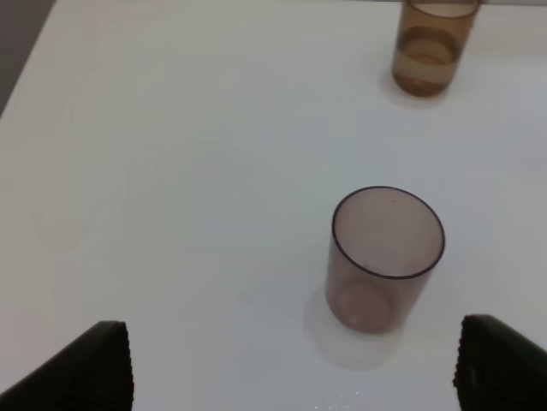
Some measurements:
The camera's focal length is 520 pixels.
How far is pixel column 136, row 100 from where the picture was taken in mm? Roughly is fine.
505 millimeters.
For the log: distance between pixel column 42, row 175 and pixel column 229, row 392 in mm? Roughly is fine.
246 millimeters.
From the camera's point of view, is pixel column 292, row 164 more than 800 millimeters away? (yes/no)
No.
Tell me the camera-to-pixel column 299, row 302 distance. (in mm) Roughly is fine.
370 millimeters.
